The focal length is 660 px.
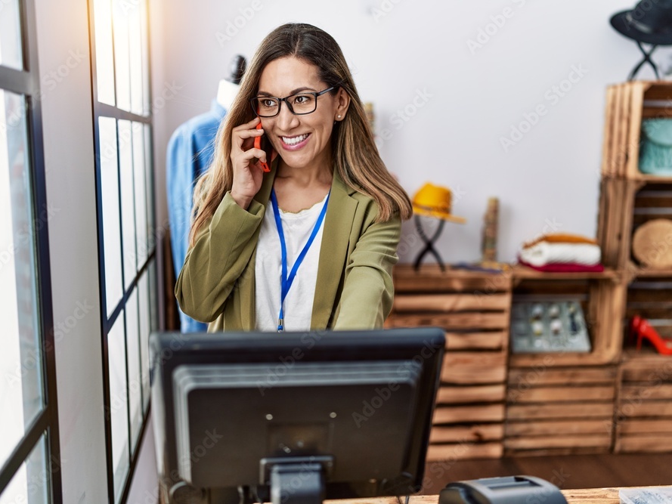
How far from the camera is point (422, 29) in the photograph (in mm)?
3422

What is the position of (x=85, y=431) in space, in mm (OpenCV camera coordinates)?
(-603, 432, 1591)

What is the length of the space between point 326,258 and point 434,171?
7.13 feet

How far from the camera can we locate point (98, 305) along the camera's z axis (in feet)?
5.54

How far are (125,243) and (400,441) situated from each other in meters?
1.62

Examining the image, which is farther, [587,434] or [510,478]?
[587,434]

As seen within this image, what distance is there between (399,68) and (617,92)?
1158mm

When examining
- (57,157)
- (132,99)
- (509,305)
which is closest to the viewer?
(57,157)

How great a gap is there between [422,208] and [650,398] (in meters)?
1.61

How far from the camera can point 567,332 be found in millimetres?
3593

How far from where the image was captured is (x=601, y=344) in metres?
3.57

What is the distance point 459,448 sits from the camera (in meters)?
3.45

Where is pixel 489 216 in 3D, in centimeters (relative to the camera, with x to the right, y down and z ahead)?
(82, -19, 353)

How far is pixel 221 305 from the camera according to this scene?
1525 millimetres

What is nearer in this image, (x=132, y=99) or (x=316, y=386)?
(x=316, y=386)

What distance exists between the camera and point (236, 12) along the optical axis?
329 centimetres

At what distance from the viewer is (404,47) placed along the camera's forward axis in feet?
11.2

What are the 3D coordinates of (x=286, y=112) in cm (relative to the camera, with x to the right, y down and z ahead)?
(-11, -32, 149)

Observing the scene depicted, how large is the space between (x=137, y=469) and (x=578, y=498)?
5.50 ft

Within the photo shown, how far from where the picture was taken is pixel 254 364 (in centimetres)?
87

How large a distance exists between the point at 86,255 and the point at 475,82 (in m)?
2.51

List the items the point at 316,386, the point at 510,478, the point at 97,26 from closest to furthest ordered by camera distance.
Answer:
the point at 316,386 < the point at 510,478 < the point at 97,26

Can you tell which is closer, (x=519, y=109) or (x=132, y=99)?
(x=132, y=99)
